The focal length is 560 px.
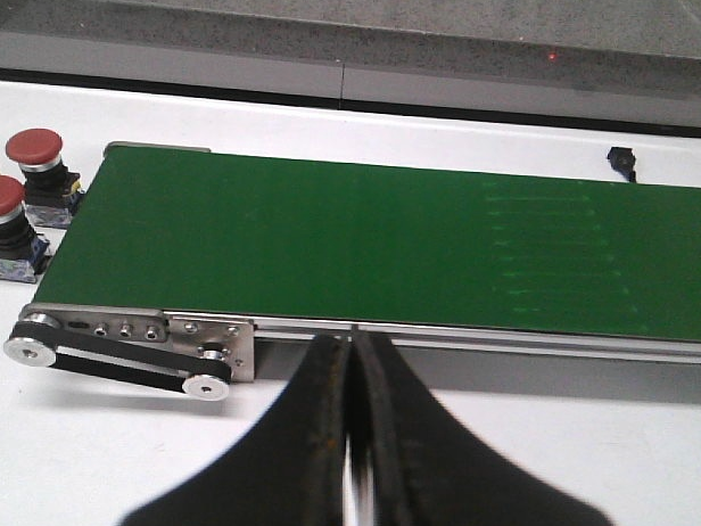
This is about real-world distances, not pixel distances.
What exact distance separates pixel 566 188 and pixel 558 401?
159mm

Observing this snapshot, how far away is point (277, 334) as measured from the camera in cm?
33.9

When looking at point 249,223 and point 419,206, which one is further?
point 419,206

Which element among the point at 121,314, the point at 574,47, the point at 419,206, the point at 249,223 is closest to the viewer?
the point at 121,314

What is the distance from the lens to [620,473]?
35.8 cm

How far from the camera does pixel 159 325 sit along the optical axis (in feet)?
1.068

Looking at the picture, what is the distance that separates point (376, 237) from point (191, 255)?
122 millimetres

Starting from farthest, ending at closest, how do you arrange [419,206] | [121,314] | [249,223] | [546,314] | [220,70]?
[220,70] → [419,206] → [249,223] → [546,314] → [121,314]

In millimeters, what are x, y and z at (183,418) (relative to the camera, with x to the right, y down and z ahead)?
(-105, 98, 357)

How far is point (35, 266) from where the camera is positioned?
40.7cm

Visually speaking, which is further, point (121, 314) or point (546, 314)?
point (546, 314)

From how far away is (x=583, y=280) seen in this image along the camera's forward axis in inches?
14.48

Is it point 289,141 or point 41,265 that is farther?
point 289,141

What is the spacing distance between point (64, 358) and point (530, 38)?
0.485 m

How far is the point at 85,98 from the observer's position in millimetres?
570

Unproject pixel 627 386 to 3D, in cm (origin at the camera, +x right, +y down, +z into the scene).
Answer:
(19.5, 8.7, 40.1)

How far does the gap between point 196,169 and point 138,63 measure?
23.5cm

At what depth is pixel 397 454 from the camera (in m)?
0.071

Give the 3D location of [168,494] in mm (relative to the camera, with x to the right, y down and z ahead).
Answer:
(-20, 26, 64)

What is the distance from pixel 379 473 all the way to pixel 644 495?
0.348 meters

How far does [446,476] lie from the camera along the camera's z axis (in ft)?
0.220

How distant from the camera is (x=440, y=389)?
389 millimetres

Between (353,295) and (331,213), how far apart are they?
0.243 feet
